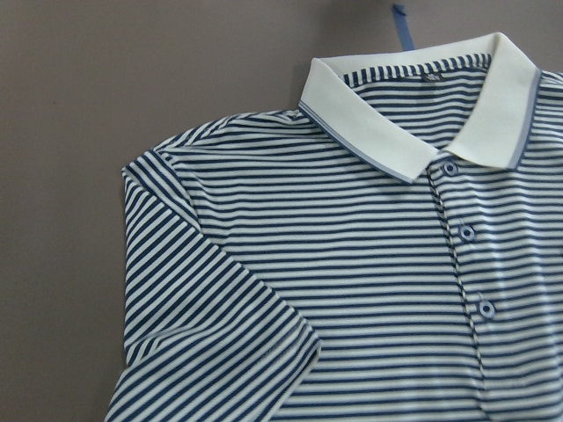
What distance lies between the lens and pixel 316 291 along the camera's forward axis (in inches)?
10.24

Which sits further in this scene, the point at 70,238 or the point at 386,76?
the point at 386,76

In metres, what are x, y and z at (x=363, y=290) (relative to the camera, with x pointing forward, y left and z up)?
(0.261, -0.052, -0.049)

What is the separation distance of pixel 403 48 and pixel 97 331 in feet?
1.020

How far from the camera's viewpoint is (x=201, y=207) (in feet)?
0.909

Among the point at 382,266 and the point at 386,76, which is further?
the point at 386,76

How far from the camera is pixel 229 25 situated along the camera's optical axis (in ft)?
1.123

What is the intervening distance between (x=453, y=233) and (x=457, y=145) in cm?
6.9

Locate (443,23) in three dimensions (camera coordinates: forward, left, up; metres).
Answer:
(0.351, -0.139, 0.164)

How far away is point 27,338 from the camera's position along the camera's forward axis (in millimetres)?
245

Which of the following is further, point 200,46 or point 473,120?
point 200,46

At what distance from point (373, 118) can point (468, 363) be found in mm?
173

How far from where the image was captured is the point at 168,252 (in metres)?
0.265

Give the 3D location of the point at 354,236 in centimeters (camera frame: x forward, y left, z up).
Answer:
(27.5, -4.8, -1.5)

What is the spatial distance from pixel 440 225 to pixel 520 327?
0.079 m

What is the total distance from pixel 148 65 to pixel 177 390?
0.242m

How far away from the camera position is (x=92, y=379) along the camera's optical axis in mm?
238

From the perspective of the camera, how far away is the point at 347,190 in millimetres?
288

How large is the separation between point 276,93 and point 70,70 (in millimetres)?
162

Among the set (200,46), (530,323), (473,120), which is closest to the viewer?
(530,323)

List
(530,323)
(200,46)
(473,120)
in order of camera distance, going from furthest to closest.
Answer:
(200,46), (473,120), (530,323)

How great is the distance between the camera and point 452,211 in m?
0.283

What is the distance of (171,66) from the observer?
12.80 inches
